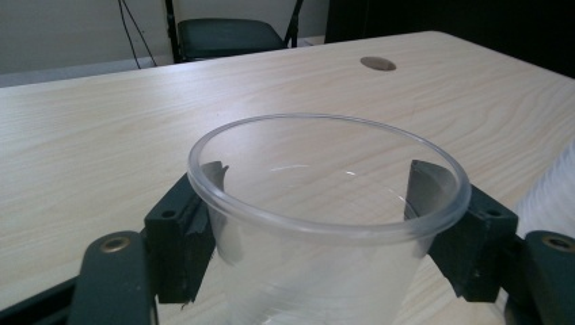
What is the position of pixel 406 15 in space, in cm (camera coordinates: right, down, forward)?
(47.7, -59.4, 117.9)

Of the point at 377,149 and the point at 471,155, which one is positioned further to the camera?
the point at 471,155

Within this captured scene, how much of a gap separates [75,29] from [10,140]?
1.102 metres

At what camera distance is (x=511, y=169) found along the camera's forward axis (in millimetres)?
245

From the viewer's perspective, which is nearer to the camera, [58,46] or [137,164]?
[137,164]

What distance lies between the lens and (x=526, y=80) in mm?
401

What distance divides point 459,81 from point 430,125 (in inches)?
5.47

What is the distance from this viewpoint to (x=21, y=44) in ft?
3.262

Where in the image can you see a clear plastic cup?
[326,229]

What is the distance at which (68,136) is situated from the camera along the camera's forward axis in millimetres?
225

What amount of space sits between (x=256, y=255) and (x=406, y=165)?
6.1 centimetres

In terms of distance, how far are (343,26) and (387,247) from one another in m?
1.478

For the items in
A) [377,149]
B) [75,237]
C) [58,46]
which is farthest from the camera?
[58,46]

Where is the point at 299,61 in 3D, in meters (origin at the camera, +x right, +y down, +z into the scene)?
(0.014, -0.130, 0.377)

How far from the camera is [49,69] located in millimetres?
1077

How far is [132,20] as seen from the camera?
113.7 cm

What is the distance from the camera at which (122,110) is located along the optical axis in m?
0.258

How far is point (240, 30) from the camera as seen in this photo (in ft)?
3.735
